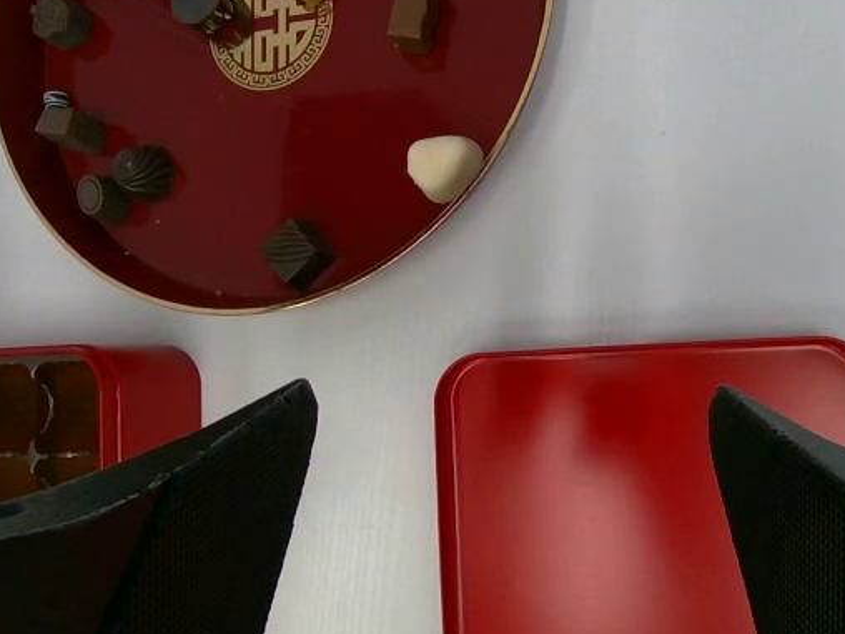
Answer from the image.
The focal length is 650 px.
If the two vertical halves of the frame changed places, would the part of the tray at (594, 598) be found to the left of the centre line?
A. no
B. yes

B

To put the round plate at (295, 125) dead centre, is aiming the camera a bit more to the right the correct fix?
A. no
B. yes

A

